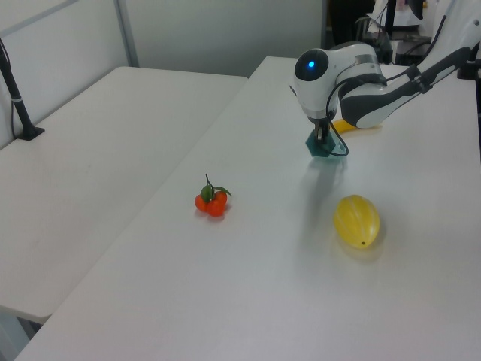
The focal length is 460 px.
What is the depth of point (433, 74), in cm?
84.8
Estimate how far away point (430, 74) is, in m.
0.847
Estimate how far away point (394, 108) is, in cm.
91.1
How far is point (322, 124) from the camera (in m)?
1.117
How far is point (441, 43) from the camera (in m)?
0.830
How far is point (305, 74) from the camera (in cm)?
91.7
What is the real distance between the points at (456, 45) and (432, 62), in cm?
4.7
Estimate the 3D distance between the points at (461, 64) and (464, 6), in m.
0.102
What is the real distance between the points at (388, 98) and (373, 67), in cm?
8.2
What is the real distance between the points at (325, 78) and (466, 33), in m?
0.259
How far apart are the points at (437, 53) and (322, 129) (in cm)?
35.5
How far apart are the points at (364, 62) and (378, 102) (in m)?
0.094
